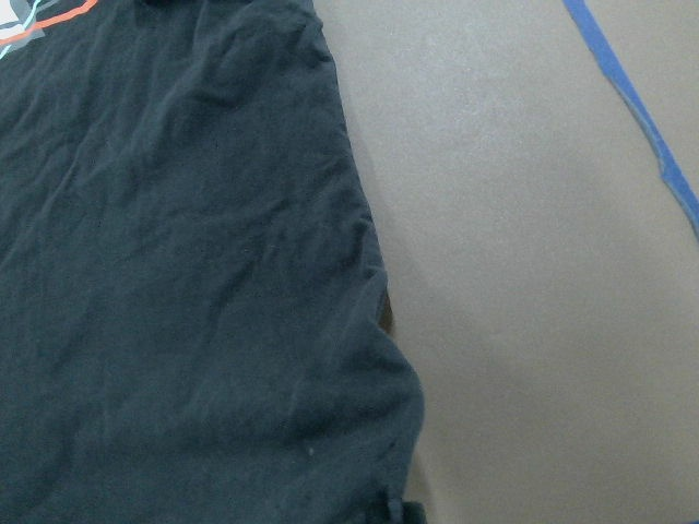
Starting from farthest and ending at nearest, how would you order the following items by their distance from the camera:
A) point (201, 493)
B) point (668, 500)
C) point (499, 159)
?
1. point (499, 159)
2. point (201, 493)
3. point (668, 500)

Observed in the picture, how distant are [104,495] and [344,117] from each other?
23.1cm

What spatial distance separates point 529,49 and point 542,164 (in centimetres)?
7.1

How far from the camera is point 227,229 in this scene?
27.9 cm

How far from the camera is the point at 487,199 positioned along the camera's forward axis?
25.1 centimetres

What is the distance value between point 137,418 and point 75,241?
4.67 inches

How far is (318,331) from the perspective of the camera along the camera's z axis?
24.3 cm

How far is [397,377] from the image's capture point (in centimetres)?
22.1

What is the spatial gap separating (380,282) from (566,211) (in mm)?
94

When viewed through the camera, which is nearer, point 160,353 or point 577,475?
point 577,475

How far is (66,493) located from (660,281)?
0.297m

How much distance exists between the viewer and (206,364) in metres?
0.253

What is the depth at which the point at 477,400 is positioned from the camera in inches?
8.67

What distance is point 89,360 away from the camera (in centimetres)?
27.2

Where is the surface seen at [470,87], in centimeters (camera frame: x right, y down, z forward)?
(6.5, -9.4, 27.5)

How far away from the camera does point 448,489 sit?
0.211 m

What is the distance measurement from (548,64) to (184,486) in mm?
280

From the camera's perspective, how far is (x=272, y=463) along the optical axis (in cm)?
22.9

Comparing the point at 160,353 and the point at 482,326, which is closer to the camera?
the point at 482,326

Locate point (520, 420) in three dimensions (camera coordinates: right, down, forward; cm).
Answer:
(7.2, 6.8, 21.3)

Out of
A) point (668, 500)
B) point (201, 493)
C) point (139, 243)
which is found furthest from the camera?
point (139, 243)

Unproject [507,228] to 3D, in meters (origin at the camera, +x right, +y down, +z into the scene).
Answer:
(0.075, -0.015, 0.243)

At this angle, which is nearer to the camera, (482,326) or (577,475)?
(577,475)
